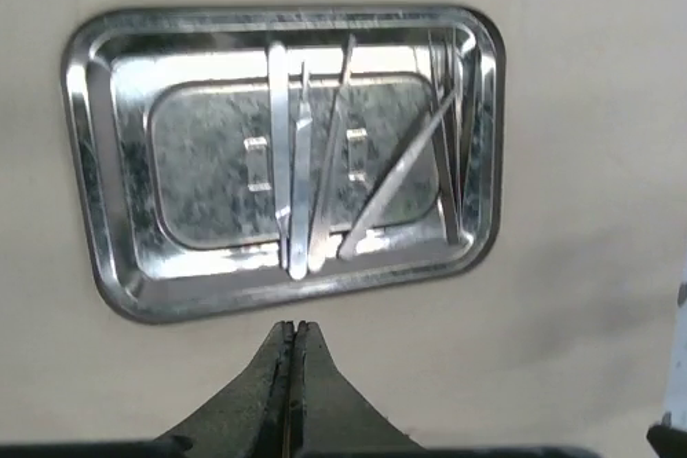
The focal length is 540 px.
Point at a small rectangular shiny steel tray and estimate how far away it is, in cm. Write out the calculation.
Location: (287, 153)
Endpoints: (75, 166), (498, 162)
Size in pixels = √((498 − 75)² + (166 − 162)²) = 423 px
Actual size ≈ 24.8 cm
Distance from the camera = focal length × actual size / size in pixels = 540 × 24.8 / 423 = 31.7 cm
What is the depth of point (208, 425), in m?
0.08
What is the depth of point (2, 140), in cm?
25.9
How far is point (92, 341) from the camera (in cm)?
29.6
